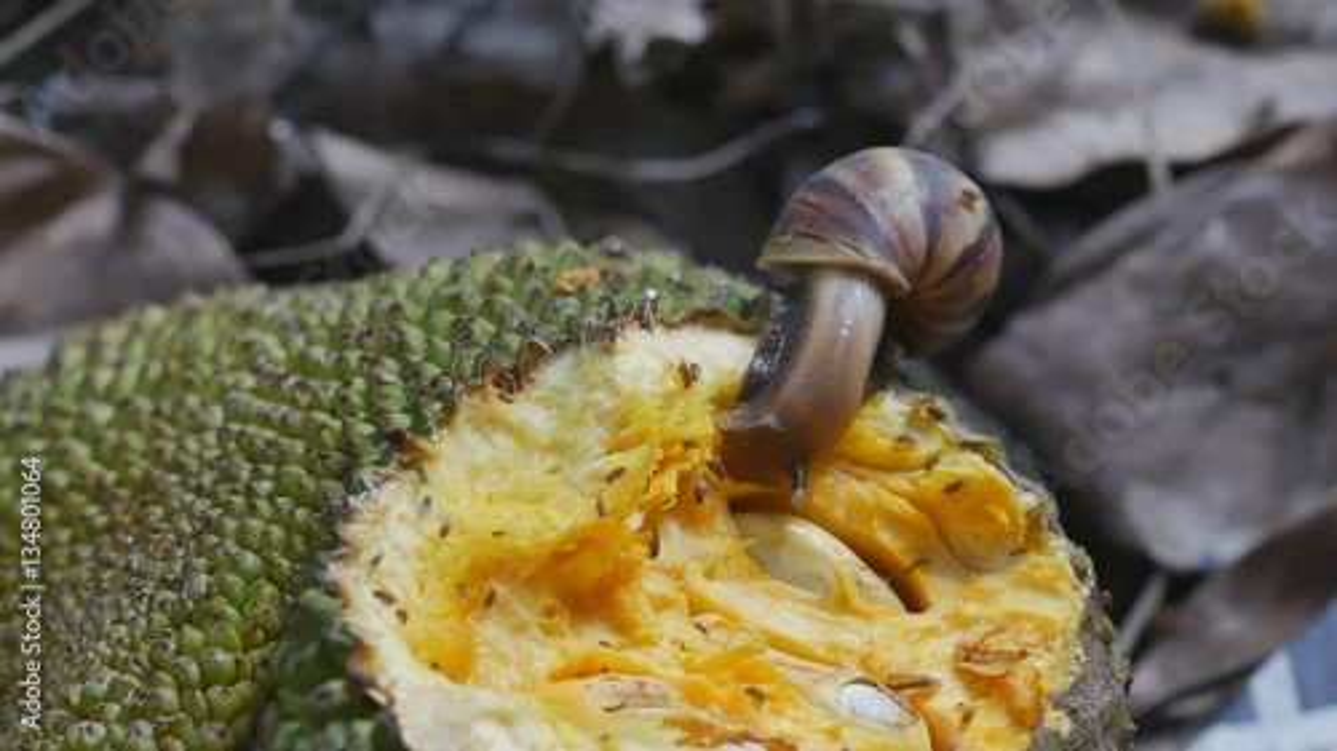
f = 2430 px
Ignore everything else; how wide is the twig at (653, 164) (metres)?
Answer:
0.006m.
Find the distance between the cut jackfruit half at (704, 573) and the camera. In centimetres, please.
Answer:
37.7cm.
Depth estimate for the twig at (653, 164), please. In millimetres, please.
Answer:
602mm.
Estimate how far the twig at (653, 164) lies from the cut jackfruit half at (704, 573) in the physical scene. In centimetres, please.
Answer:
24.0cm.
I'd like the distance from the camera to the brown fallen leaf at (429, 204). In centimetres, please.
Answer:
58.2cm.
